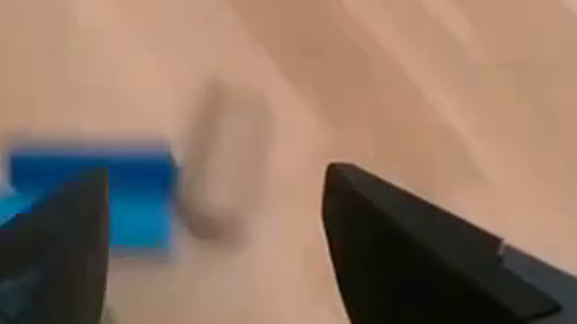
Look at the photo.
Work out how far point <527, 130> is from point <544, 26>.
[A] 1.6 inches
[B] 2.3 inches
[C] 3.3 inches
[B]
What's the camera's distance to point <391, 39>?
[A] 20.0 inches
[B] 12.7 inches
[B]
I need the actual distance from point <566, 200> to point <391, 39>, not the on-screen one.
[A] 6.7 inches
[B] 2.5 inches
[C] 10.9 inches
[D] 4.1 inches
[D]
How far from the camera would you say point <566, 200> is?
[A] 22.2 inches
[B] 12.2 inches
[B]
